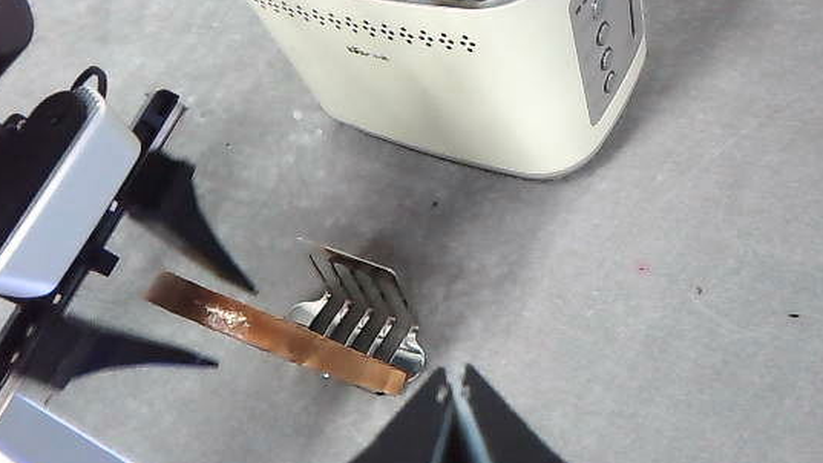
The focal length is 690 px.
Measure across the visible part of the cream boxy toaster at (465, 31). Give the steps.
Actual span ≈ 25.1 cm
Edges: (270, 31), (644, 31)
Span in pixels = 644 − 270 = 374 px
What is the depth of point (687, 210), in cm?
45.3
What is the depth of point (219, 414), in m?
0.482
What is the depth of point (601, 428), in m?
0.403
